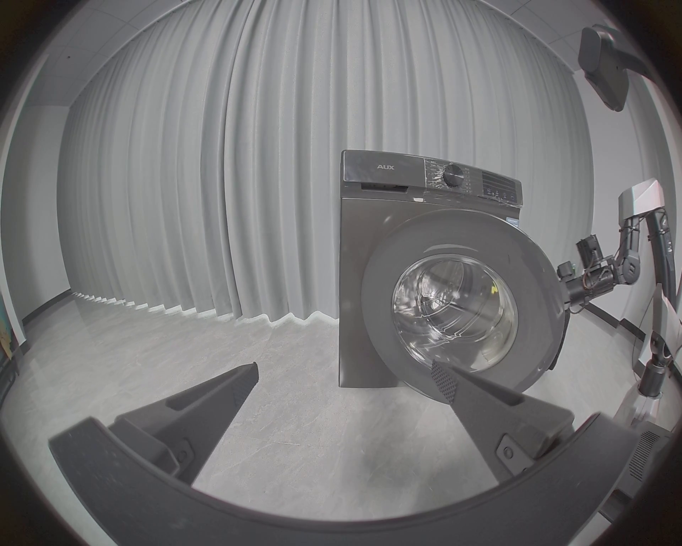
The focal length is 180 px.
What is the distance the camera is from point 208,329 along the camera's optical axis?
3.304 ft

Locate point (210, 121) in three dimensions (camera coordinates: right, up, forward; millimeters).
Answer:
(-737, 857, 721)

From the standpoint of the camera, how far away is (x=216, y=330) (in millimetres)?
1003

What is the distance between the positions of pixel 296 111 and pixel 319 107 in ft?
0.429

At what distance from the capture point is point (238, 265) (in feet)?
3.311

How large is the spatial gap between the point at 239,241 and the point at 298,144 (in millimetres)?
622

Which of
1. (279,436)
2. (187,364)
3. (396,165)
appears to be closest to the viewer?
(396,165)

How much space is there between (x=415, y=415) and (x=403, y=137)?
50.30 inches

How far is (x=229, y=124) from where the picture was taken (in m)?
0.733

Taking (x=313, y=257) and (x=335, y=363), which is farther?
(x=313, y=257)

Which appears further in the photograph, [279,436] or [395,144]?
[395,144]

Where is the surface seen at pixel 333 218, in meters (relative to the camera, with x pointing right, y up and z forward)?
(-0.038, 0.290, 0.964)

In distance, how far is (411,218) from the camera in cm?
44.3

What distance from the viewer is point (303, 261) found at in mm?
1044

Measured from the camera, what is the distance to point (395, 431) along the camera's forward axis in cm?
50.8

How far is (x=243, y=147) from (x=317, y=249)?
2.343 feet

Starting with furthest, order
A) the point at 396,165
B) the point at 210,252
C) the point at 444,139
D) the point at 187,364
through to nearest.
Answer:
1. the point at 210,252
2. the point at 444,139
3. the point at 187,364
4. the point at 396,165

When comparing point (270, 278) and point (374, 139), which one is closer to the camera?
point (374, 139)

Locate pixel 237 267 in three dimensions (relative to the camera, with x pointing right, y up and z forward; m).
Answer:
(-0.614, 0.028, 1.012)

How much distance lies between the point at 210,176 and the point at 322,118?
68.9cm

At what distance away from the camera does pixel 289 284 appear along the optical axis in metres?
1.103

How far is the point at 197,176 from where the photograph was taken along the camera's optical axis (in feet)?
2.692

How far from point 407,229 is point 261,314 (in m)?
1.096
